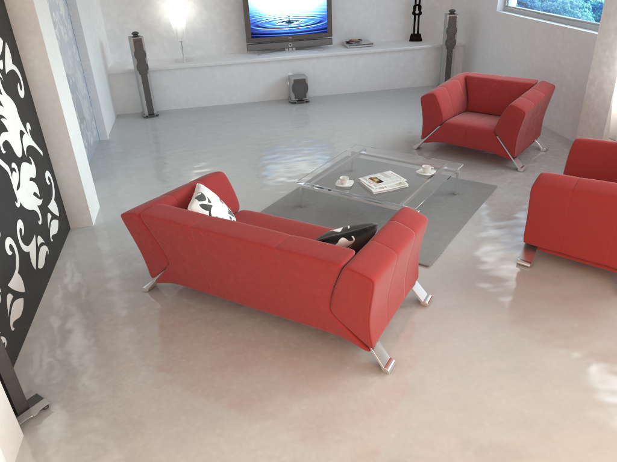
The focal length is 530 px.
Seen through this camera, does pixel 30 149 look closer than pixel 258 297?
No

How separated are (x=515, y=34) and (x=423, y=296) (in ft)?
16.6

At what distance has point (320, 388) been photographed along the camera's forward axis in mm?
3006

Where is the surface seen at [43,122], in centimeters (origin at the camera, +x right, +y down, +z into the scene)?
(-217, -89, 437)

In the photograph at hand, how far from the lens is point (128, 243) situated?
456cm

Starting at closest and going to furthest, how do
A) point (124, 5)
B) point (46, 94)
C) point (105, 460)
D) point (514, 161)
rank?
point (105, 460)
point (46, 94)
point (514, 161)
point (124, 5)

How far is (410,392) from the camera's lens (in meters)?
2.95

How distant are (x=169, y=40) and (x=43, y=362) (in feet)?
20.5

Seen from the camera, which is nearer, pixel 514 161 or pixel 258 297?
pixel 258 297

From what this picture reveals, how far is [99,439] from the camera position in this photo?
2.76 meters

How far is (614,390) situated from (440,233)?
1867 millimetres

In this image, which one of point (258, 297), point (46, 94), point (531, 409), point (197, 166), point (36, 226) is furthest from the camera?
point (197, 166)

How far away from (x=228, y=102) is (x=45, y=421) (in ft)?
20.3

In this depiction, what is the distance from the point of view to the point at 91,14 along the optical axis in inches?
280

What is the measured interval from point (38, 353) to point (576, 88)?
597 cm

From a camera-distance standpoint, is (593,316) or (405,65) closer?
(593,316)

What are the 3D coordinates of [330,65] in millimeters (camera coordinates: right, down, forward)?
(342, -2571, 8307)

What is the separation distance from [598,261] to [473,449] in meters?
1.86

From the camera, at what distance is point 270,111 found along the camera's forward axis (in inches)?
308

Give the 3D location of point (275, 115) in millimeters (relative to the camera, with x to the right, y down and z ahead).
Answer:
(-478, -1650, 7641)

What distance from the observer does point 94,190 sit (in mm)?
5078

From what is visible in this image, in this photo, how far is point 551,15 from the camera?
6.54 metres

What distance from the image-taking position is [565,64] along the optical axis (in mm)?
6221
